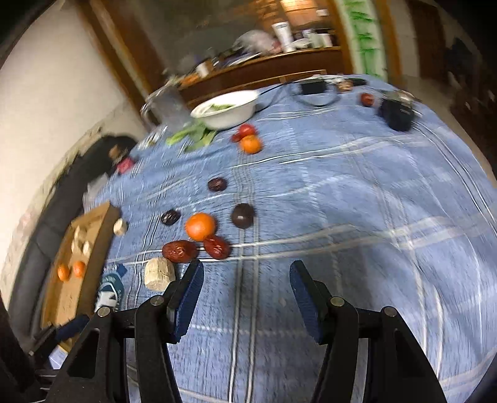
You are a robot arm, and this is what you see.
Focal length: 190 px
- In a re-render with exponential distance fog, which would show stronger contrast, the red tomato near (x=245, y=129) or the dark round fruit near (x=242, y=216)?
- The dark round fruit
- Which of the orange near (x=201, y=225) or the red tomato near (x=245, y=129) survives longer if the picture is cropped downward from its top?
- The orange
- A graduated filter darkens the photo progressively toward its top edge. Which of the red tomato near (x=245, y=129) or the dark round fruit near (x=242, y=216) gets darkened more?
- The red tomato
